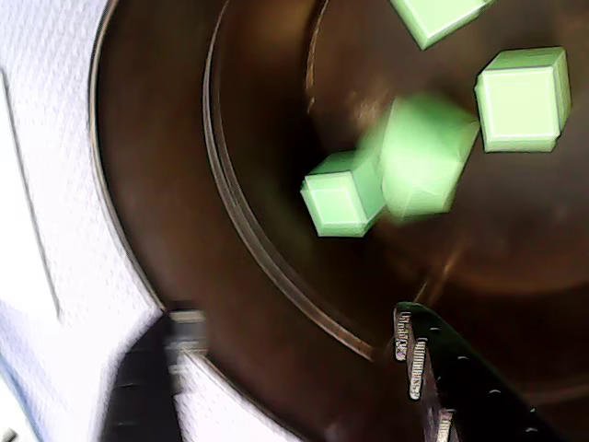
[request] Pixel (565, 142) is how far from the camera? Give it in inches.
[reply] 5.9in
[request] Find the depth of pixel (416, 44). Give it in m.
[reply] 0.165m
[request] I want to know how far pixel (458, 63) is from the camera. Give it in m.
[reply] 0.161m
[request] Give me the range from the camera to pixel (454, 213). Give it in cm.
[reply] 18.1cm
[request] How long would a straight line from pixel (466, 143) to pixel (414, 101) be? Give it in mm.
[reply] 24mm
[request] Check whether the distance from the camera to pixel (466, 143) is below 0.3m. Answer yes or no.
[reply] yes
